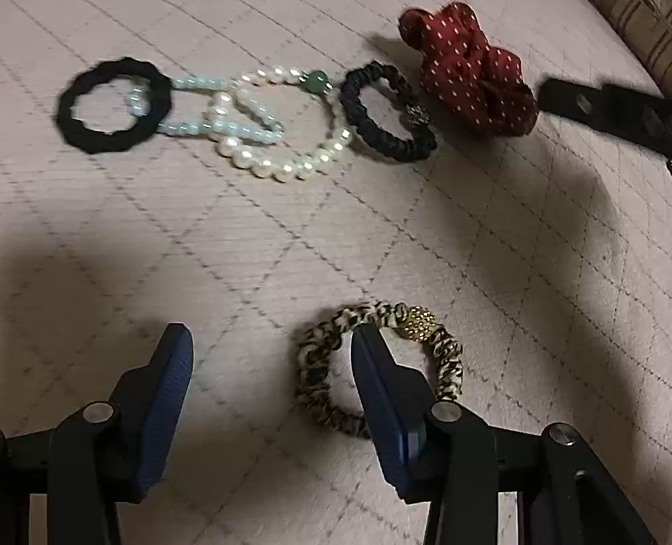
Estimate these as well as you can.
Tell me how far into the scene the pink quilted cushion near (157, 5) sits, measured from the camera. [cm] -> 18.8 cm.
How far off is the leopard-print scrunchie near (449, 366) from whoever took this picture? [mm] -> 151 mm.
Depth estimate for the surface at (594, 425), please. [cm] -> 16.4 cm.
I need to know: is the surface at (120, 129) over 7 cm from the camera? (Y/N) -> Y.
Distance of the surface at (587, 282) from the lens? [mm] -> 196 mm.
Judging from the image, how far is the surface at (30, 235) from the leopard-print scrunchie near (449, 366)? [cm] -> 17.0 cm.
